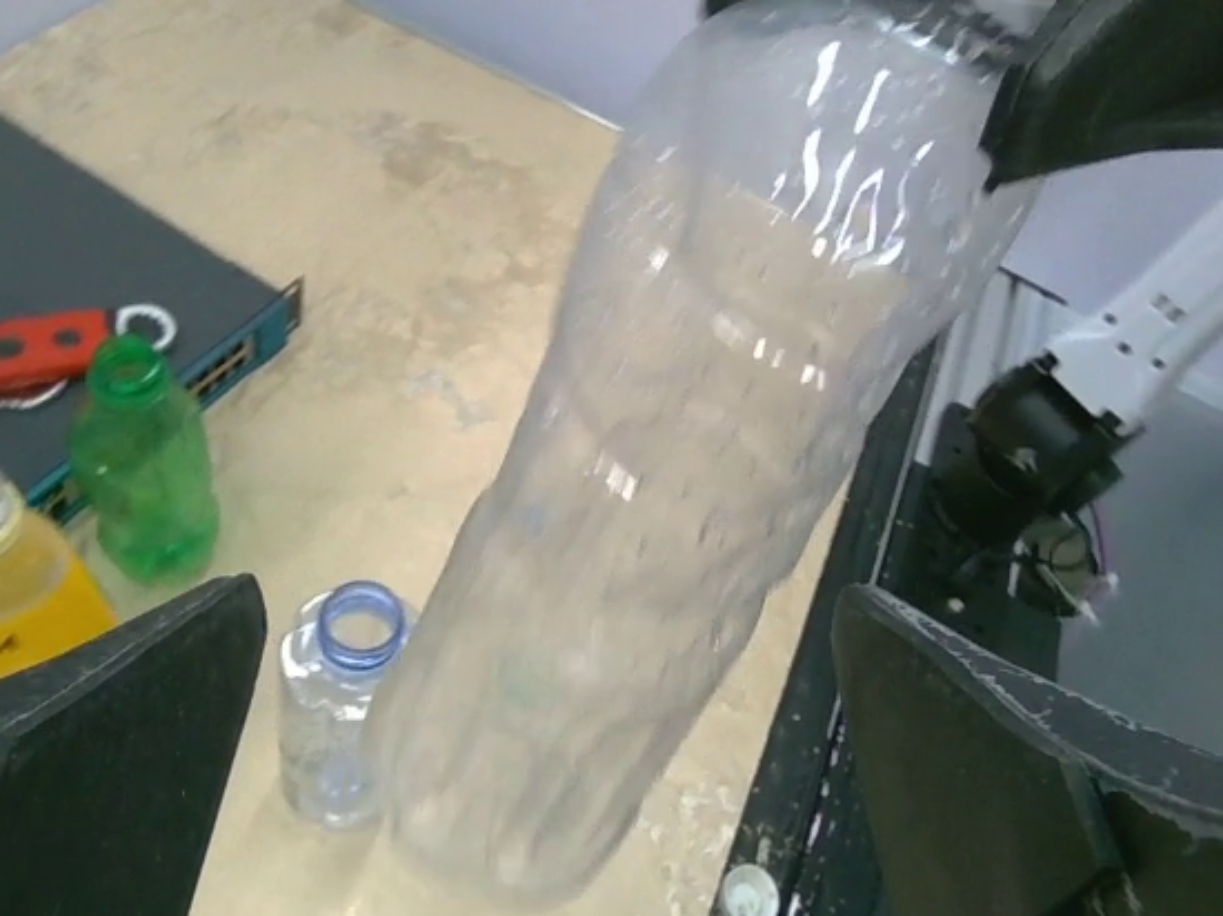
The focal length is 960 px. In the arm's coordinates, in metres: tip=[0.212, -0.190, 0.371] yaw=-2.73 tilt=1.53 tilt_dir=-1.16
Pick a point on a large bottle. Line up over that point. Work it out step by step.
Large bottle: pixel (681, 414)
Going straight down, the gripper lands at: (545, 598)
Error right in the image: about 0.010 m
Error up in the image: about 0.006 m
Image right, in the arm's axes = (cos(yaw), sin(yaw)) = (cos(-2.73), sin(-2.73)) = (-0.916, -0.400)
Image up, in the arm's axes = (-sin(yaw), cos(yaw)) = (0.400, -0.916)
Move = error right * image right + error up * image up = 0.010 * (-0.916, -0.400) + 0.006 * (0.400, -0.916) = (-0.007, -0.009) m
New position = tip + move = (0.212, -0.190) + (-0.007, -0.009) = (0.205, -0.199) m
Length of the move = sqrt((-0.007)^2 + (-0.009)^2) = 0.011 m
Already lined up (within 0.02 m)? 0.011 < 0.02, so yes
